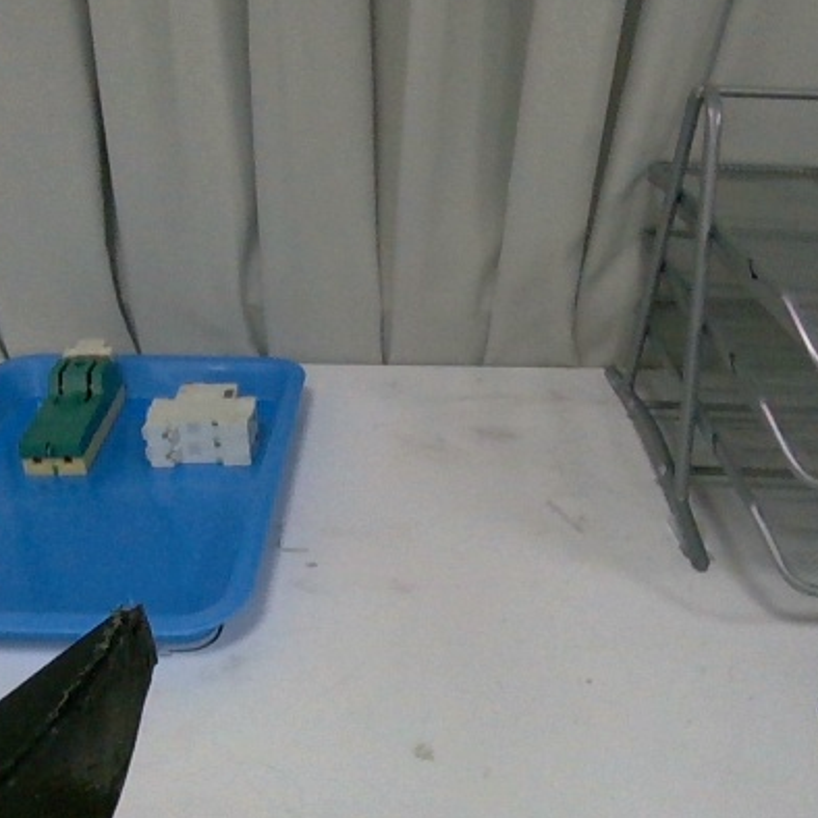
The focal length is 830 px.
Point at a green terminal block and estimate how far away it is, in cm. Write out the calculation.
Location: (65, 432)
Opposite edges: (47, 401), (109, 429)
Size in pixels = √((109 - 47)² + (429 - 401)²) = 68 px
True size ≈ 5.1 cm
Depth = focal length · true size / size in pixels = 830 · 5.1 / 68 = 62.2 cm
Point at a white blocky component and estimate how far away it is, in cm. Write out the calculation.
Location: (204, 422)
Opposite edges: (144, 425), (256, 425)
Size in pixels = 256 - 144 = 112 px
True size ≈ 8.0 cm
Depth = focal length · true size / size in pixels = 830 · 8.0 / 112 = 59.3 cm
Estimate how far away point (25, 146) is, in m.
0.640
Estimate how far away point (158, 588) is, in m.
0.497
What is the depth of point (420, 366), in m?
0.761
